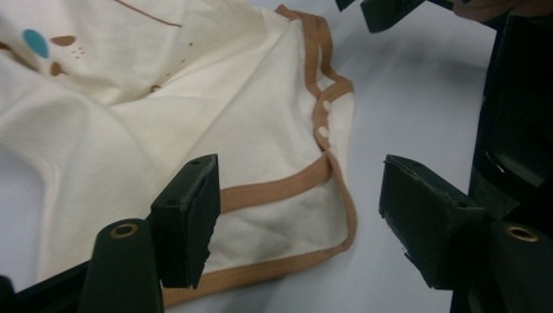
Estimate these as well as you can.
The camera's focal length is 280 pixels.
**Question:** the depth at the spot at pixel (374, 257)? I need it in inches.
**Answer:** I'd estimate 6.5 inches.

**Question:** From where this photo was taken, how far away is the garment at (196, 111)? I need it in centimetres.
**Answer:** 19.9 centimetres.

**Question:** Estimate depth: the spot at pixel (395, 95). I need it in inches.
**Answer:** The depth is 10.0 inches.

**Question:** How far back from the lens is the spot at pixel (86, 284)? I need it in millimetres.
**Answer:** Approximately 52 millimetres.

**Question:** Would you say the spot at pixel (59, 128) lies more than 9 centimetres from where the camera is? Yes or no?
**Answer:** Yes

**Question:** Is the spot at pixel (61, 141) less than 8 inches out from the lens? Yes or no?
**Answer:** Yes

